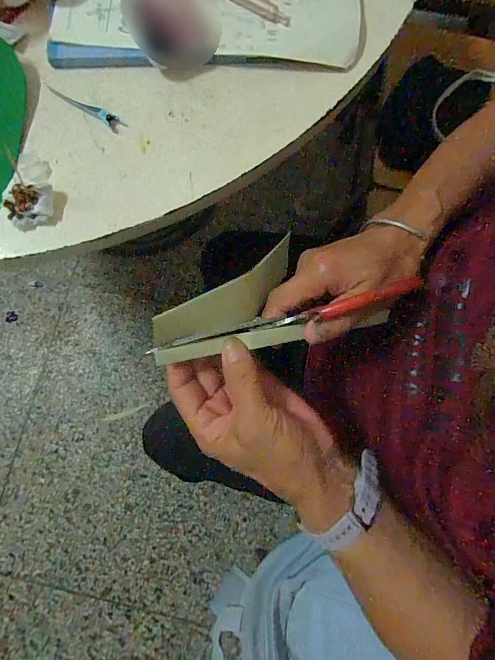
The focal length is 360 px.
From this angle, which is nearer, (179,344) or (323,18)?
(179,344)

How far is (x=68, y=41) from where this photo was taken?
0.304 m

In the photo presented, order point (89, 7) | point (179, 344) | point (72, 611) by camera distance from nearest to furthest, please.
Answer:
point (179, 344), point (89, 7), point (72, 611)

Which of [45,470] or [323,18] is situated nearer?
[323,18]

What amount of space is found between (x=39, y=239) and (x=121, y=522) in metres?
0.846

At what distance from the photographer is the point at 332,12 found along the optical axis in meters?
0.330

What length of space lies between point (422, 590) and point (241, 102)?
1.379 ft

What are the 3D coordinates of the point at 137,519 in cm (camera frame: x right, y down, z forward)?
(-29.1, 47.3, 91.9)

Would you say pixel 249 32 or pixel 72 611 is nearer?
pixel 249 32

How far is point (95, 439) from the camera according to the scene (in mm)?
937

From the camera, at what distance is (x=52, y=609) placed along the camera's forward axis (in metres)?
0.865

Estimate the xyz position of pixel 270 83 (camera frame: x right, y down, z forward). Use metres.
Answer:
(0.018, -0.239, 0.329)

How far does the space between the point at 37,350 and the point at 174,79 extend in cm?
87.5

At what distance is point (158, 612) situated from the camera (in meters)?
0.885

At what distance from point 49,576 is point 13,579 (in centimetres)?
8.4

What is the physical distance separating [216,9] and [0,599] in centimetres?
121.9

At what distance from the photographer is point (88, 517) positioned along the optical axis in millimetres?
908

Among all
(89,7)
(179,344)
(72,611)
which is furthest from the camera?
(72,611)

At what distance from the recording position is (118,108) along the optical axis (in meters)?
0.312

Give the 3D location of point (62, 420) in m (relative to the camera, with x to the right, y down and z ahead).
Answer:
(-0.506, 0.235, 0.934)

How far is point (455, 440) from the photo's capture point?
0.284 m

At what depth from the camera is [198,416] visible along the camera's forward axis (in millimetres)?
264

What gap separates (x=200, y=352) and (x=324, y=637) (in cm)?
46.2
